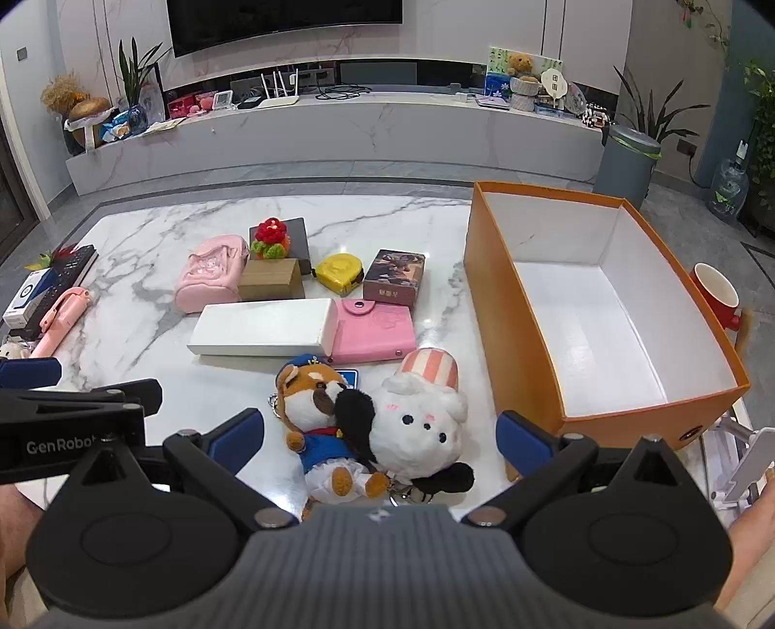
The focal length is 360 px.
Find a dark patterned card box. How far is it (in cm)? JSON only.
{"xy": [395, 277], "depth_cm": 38.2}
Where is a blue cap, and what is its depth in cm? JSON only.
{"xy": [303, 360], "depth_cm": 30.0}
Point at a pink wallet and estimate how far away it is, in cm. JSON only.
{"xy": [375, 328], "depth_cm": 36.0}
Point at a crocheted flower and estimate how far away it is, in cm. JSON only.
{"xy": [271, 237], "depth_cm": 37.0}
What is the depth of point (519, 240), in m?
0.432
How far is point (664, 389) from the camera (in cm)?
31.1
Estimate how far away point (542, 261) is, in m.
0.455
